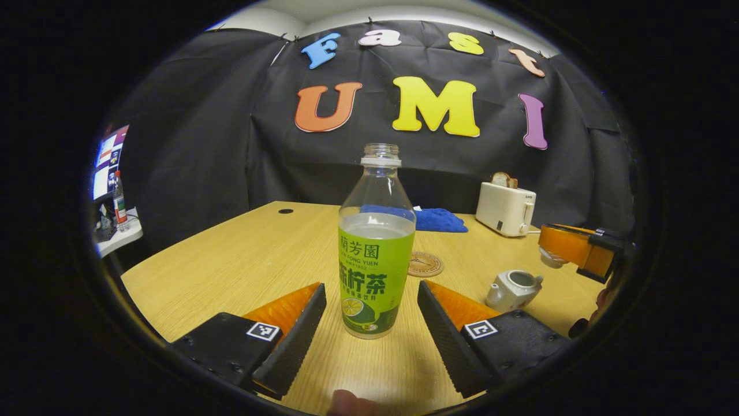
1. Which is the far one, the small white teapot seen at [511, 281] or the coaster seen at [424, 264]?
The coaster, by depth.
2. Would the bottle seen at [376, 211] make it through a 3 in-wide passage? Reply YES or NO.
YES
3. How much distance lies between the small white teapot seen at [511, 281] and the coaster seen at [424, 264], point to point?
About 6.6 in apart.
